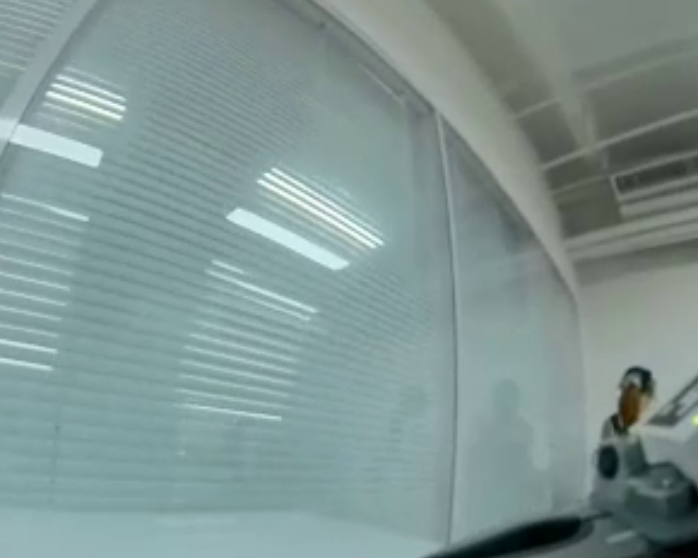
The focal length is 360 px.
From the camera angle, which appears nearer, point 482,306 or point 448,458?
point 448,458

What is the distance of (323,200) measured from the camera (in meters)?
0.86

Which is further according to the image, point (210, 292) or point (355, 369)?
point (355, 369)

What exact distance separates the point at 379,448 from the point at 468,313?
2.291 feet

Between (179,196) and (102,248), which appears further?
(179,196)

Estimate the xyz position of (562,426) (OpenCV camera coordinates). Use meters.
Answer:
(1.396, 0.836, 2.109)

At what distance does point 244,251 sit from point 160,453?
0.38 meters

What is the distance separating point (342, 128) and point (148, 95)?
547 mm

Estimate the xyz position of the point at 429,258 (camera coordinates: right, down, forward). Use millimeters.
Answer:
(244, -66, 1163)

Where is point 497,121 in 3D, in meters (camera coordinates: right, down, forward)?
(0.982, -1.070, 2.500)

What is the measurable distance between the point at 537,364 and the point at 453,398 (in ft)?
3.48

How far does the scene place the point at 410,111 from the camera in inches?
57.59

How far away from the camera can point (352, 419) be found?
0.71 metres

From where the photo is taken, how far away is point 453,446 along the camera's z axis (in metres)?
1.00

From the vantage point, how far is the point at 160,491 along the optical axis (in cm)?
38.3

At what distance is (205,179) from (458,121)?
1.56 m

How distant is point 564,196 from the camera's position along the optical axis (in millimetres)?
3446

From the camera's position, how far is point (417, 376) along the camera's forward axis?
0.94m

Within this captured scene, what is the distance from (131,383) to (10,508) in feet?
0.74

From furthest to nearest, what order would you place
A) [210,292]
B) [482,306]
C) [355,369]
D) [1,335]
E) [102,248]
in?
1. [482,306]
2. [355,369]
3. [210,292]
4. [102,248]
5. [1,335]

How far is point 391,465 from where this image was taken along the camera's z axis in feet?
2.51

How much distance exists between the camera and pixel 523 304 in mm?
1866

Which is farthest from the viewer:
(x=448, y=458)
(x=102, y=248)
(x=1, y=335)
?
(x=448, y=458)
